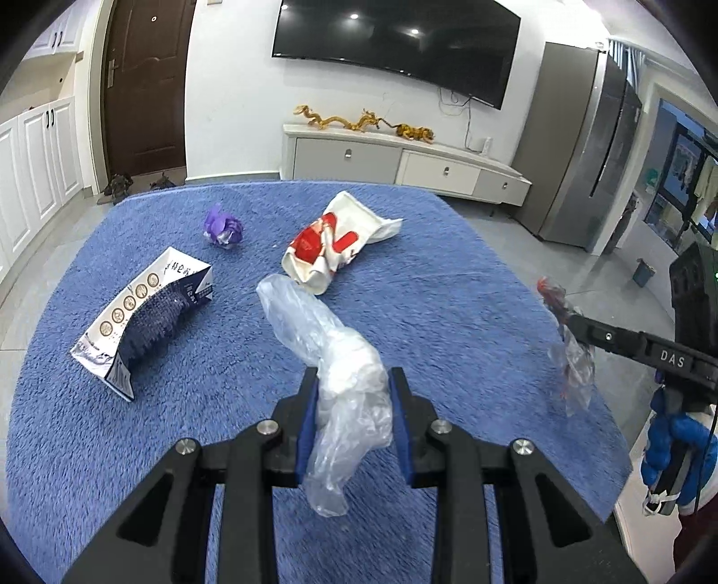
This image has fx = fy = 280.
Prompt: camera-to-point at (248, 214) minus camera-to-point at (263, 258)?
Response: roughly 2.4 inches

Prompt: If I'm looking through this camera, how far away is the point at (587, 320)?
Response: roughly 6.1 inches

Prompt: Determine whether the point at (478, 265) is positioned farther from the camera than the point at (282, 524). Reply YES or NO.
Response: YES

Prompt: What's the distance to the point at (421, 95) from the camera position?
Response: roughly 53.2 inches

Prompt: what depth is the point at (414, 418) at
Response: roughly 3.3 inches

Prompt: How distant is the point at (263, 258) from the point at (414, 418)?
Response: roughly 9.2 inches

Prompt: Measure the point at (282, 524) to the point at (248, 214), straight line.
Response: roughly 13.3 inches

